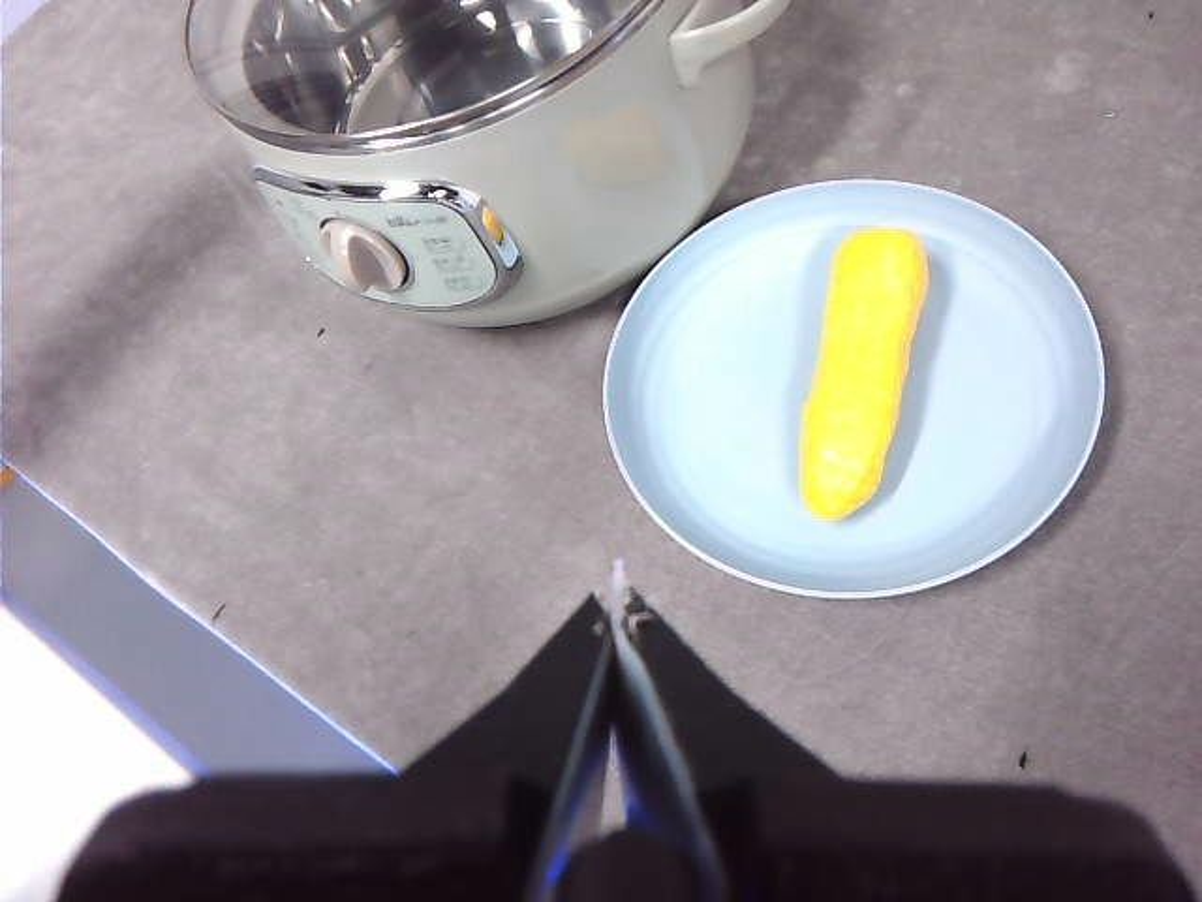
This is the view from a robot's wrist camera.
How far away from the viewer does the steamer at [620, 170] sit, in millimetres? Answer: The depth is 351 millimetres.
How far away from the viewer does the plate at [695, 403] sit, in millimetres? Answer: The depth is 383 millimetres.
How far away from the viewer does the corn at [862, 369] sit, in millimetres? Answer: The depth is 336 millimetres.
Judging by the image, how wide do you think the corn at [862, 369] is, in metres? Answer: Something like 0.036 metres.
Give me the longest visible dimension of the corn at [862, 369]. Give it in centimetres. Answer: Roughly 12.8 centimetres at its longest.
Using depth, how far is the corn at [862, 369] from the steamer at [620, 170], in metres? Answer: That's roughly 0.128 metres.
